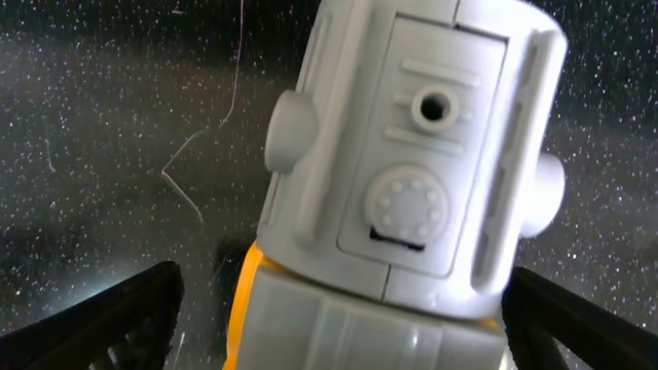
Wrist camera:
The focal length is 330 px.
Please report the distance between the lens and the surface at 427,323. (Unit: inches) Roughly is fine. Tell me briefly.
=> Maybe 3 inches.
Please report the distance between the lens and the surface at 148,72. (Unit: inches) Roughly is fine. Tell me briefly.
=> Maybe 5 inches.
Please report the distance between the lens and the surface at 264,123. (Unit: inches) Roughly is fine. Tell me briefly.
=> Maybe 5 inches.
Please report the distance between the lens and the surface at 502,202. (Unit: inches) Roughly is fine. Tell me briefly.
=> Maybe 3 inches.
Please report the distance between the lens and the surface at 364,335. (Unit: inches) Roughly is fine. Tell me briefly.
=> Maybe 3 inches.
